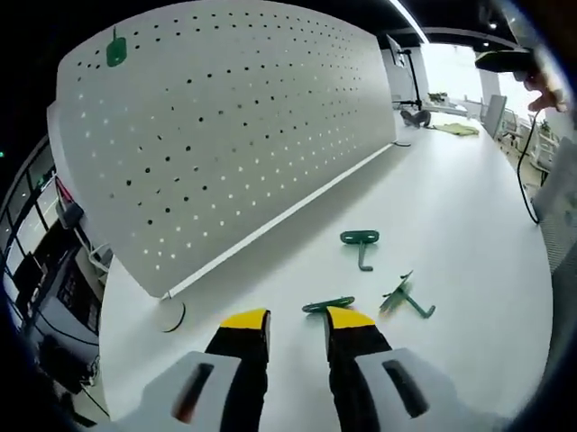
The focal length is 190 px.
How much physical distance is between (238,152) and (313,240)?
0.477 feet

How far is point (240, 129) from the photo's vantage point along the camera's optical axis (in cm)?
21.0

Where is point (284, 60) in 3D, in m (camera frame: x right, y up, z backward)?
(-0.013, 0.237, -0.209)

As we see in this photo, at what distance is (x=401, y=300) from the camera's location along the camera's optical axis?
0.456 feet

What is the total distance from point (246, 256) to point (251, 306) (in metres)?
0.080

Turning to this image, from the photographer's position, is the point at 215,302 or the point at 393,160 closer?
the point at 215,302

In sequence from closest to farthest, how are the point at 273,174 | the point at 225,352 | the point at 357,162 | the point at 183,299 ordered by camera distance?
the point at 225,352 → the point at 183,299 → the point at 273,174 → the point at 357,162

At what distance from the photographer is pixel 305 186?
1.020 ft

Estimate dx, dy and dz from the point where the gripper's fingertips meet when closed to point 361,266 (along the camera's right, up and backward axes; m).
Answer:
(0.072, 0.003, -0.057)

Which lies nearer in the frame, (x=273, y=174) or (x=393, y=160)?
(x=273, y=174)

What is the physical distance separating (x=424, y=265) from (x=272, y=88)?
11.27 inches

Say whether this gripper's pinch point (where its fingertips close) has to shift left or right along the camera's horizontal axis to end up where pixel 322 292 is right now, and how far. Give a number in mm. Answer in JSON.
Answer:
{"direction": "right", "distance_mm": 30}

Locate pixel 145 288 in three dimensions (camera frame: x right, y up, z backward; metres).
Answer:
(-0.189, -0.087, -0.177)

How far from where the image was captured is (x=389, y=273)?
0.167 metres

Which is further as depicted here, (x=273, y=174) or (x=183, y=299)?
(x=273, y=174)

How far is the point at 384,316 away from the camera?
0.435 ft

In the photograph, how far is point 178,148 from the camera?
16.9 centimetres

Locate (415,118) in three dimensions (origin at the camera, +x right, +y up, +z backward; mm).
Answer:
(565, 475, -658)

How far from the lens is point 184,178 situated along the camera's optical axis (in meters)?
0.185

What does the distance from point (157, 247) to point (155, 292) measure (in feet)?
0.212

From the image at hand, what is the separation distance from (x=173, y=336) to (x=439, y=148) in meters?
0.723

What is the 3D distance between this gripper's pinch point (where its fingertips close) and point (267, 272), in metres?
0.092

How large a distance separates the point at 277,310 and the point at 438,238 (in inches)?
7.83

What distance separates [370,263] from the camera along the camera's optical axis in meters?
0.185

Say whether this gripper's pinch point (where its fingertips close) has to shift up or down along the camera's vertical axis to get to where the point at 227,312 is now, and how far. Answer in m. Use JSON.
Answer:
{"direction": "down", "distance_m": 0.046}

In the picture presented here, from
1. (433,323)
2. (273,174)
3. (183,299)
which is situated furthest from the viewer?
(273,174)

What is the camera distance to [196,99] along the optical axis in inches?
6.35
